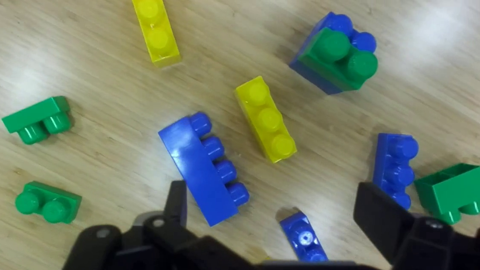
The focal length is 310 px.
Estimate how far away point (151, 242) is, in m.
0.11
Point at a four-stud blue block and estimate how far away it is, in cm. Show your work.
Location: (200, 171)
Endpoints: (180, 119), (232, 215)
Size in pixels = √((232 - 180)² + (215 - 119)²) = 109 px
Real size ≈ 12.6 cm
Depth = focal length × real size / size in pixels = 310 × 12.6 / 109 = 35.8 cm
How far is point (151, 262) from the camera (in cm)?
11.4
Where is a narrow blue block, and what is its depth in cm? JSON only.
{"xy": [302, 234], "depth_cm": 36.3}
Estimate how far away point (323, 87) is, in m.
0.37
